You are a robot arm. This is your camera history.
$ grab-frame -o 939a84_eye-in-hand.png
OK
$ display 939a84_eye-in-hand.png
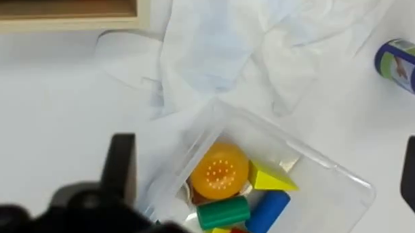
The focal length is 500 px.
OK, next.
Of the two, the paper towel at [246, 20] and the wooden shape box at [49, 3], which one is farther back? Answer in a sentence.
Given the paper towel at [246, 20] and the wooden shape box at [49, 3], the farther one from the lens is the paper towel.
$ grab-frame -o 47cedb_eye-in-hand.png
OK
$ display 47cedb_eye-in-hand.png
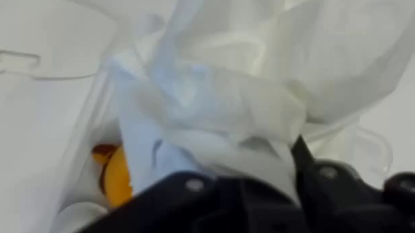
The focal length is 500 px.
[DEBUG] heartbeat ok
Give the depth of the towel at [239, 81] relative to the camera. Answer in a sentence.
The distance between the lens and the towel at [239, 81] is 14.0 centimeters.
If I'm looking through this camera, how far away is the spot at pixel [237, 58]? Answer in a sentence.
Measured from the camera, the spot at pixel [237, 58] is 14.6 centimeters away.
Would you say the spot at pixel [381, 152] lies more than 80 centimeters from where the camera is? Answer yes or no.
no
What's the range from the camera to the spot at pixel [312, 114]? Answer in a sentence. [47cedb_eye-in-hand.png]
The camera is separated from the spot at pixel [312, 114] by 14.7 centimeters.
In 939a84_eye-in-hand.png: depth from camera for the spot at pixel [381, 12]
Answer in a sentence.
Measured from the camera, the spot at pixel [381, 12] is 58.7 centimeters away.
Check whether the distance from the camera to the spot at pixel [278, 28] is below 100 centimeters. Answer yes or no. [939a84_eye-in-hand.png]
yes
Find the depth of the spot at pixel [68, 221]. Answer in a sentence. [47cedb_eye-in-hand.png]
The photo places the spot at pixel [68, 221] at a depth of 38.8 centimeters.
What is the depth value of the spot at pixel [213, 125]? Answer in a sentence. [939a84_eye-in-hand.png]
The spot at pixel [213, 125] lies at roughly 59.7 centimeters from the camera.
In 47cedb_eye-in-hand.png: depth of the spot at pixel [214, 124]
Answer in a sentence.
Measured from the camera, the spot at pixel [214, 124] is 14.2 centimeters away.
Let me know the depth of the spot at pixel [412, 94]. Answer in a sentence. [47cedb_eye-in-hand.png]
The z-distance from the camera to the spot at pixel [412, 94] is 47.0 centimeters.
